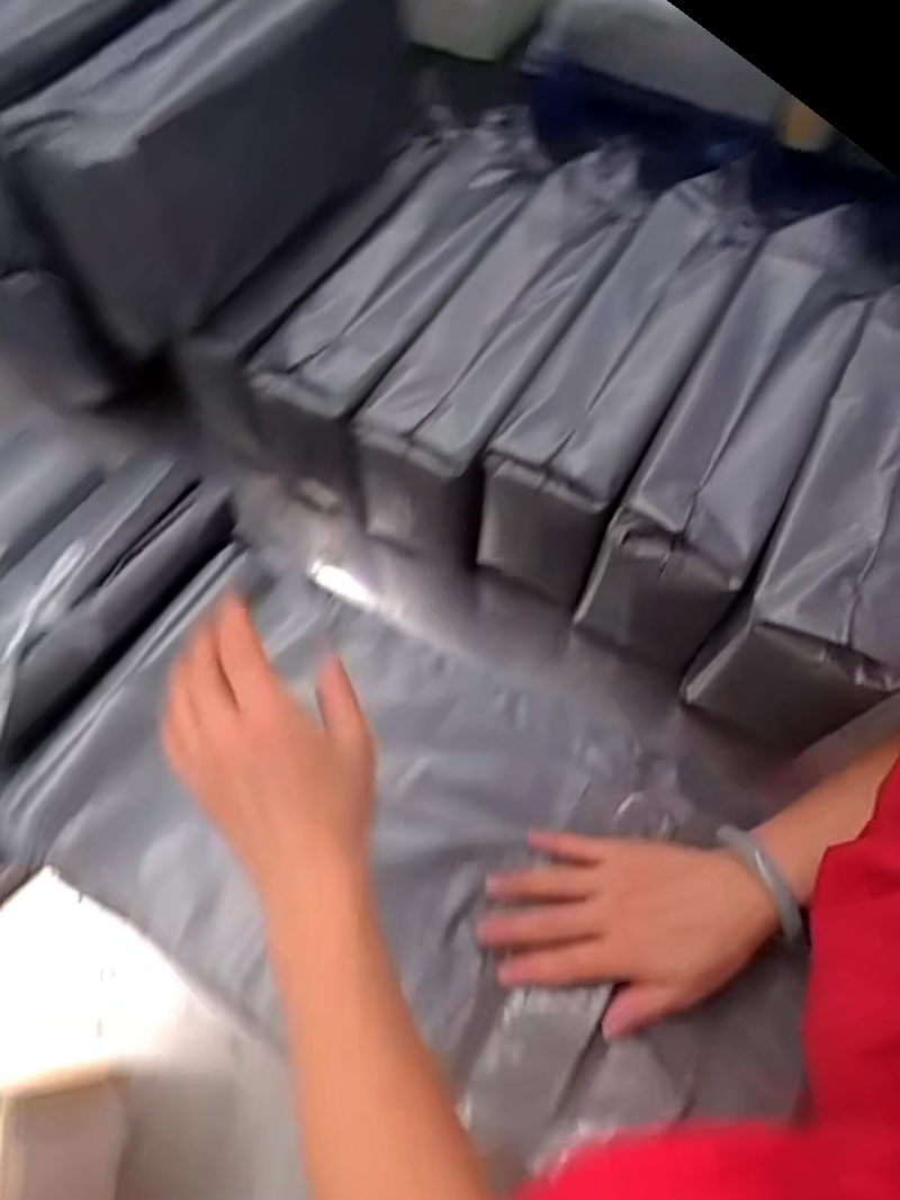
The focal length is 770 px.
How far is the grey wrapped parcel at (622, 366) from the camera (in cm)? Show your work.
Edge pixels: (717, 175), (509, 579)
True size ≈ 35.1 cm
Size in the image = sqrt((717 - 509)^2 + (579 - 175)^2) = 454 px
Distance = focal length * true size / size in the image = 770 * 35.1 / 454 = 59.5 cm
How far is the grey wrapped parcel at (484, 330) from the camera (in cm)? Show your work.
Edge pixels: (602, 150), (398, 544)
True size ≈ 35.1 cm
Size in the image = sqrt((602 - 398)^2 + (544 - 150)^2) = 444 px
Distance = focal length * true size / size in the image = 770 * 35.1 / 444 = 60.9 cm
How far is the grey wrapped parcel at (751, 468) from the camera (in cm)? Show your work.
Edge pixels: (841, 210), (622, 648)
True size ≈ 35.3 cm
Size in the image = sqrt((841 - 622)^2 + (648 - 210)^2) = 490 px
Distance = focal length * true size / size in the image = 770 * 35.3 / 490 = 55.5 cm
